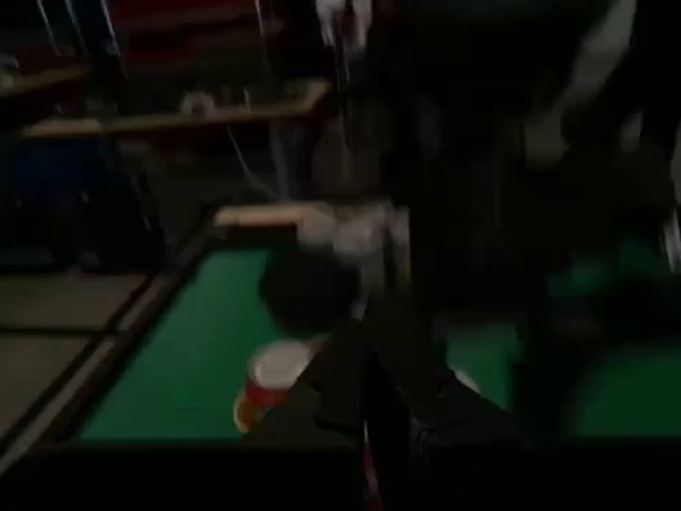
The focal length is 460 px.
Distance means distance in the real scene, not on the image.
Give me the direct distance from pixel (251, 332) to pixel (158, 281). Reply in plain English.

The 3D distance between pixel (251, 332) and pixel (158, 281) comes to 2.20 m.

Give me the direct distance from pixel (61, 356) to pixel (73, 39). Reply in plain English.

The 3D distance between pixel (61, 356) and pixel (73, 39) comes to 2.97 m.

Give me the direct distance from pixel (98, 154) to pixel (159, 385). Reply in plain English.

The 3D distance between pixel (98, 154) and pixel (159, 385) comes to 2.96 m.

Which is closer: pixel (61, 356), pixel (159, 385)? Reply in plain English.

For pixel (61, 356) versus pixel (159, 385), closer to the camera is pixel (159, 385).

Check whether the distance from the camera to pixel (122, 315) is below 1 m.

No

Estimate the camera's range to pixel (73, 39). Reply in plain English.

Measured from the camera, pixel (73, 39) is 3.71 m away.

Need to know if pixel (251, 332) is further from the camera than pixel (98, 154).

No

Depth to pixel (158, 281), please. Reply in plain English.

The distance between the lens and pixel (158, 281) is 2.62 m.

